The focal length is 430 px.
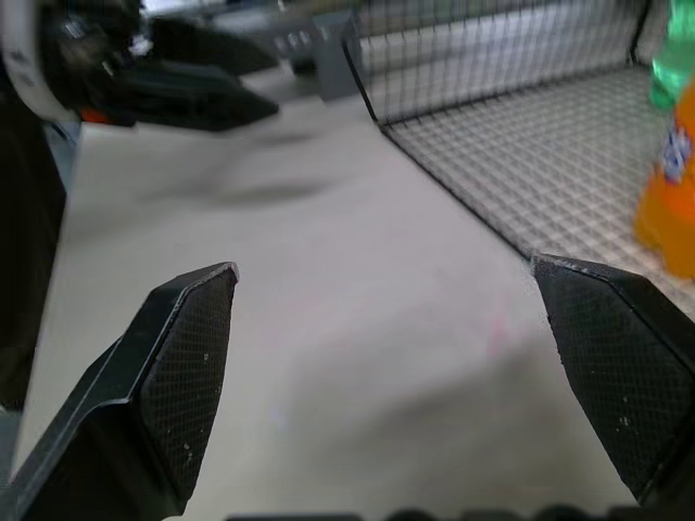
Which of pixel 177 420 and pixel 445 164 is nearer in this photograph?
pixel 177 420

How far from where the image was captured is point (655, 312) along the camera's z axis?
0.07 metres

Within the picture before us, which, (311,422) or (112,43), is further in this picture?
(112,43)

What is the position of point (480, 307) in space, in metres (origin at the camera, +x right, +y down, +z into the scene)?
(0.060, 0.021, 0.186)

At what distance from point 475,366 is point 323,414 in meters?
0.06

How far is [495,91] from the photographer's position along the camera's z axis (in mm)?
357

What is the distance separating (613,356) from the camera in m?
0.07

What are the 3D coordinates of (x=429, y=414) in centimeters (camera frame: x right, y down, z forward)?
(3.0, 5.4, 14.9)

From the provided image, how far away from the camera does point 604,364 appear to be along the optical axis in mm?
77

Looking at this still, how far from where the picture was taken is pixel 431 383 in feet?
0.52

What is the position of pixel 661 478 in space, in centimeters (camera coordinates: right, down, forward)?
(4.8, 3.3, 6.3)

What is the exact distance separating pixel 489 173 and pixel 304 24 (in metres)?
0.19

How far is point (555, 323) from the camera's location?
96 millimetres

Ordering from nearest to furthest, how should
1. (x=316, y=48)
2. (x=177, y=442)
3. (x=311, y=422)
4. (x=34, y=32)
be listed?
(x=177, y=442)
(x=311, y=422)
(x=34, y=32)
(x=316, y=48)

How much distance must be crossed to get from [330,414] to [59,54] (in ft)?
0.63

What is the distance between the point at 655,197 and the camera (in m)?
0.19

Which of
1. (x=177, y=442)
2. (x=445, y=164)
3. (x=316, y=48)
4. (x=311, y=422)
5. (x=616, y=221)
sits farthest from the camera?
(x=316, y=48)

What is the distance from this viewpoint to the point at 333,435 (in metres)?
0.15

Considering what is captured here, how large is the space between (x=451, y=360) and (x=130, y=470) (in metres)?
0.13

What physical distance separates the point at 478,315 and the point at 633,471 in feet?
0.38

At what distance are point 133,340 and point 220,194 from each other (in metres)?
0.22

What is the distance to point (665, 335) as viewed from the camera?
63 millimetres

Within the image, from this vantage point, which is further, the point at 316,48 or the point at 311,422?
the point at 316,48
